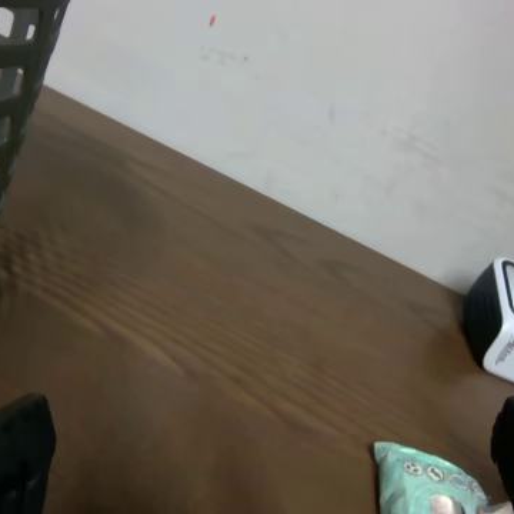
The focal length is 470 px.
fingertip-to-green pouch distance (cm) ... 24.2
